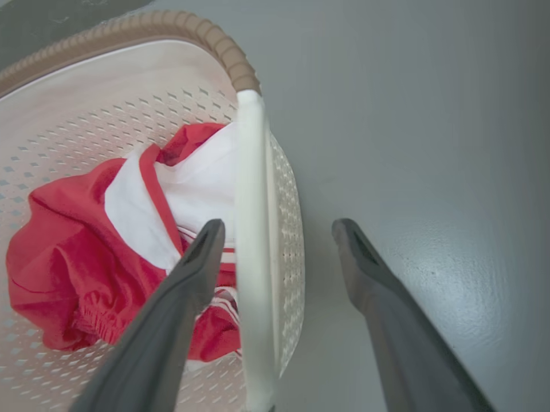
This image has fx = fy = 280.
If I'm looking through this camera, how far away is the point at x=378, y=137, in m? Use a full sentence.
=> The distance from the camera to the point at x=378, y=137 is 0.248 meters.
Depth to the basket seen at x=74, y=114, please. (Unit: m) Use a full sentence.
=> Looking through the camera, the basket seen at x=74, y=114 is about 0.202 meters away.
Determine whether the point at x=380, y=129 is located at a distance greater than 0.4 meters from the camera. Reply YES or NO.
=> NO
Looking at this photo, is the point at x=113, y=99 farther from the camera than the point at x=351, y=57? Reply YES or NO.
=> NO
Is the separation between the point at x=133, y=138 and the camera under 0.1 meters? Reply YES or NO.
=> NO
